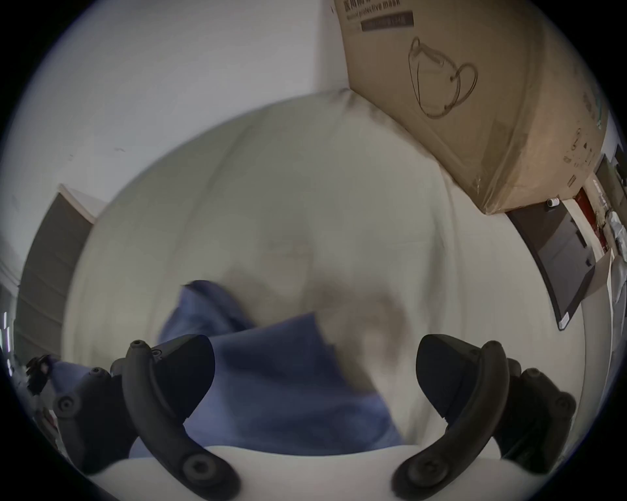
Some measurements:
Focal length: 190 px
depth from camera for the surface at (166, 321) 15.9cm.
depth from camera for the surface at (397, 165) 22.4cm.
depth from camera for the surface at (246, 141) 33.8cm.
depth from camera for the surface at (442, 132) 18.6cm.
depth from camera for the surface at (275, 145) 29.9cm.
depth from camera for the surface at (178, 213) 25.5cm.
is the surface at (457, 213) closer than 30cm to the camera Yep.
